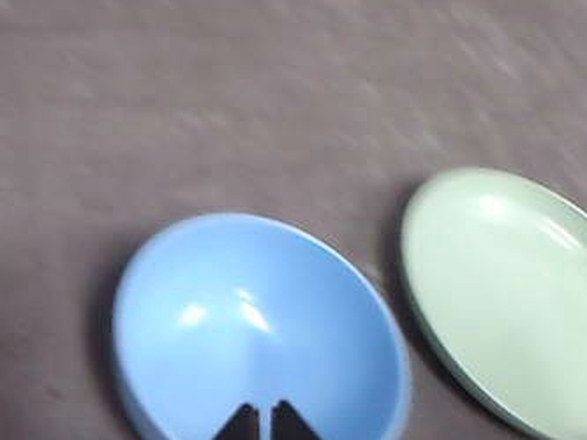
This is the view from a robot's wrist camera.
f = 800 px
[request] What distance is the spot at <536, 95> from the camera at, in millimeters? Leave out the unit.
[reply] 689
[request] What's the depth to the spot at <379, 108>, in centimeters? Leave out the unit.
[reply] 58.4
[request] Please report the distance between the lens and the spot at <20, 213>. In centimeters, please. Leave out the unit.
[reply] 39.7
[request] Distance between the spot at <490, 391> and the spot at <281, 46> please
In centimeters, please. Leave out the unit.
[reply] 28.9
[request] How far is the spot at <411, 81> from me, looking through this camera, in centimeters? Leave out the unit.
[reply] 62.2
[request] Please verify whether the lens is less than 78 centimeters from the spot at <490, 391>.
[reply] Yep.
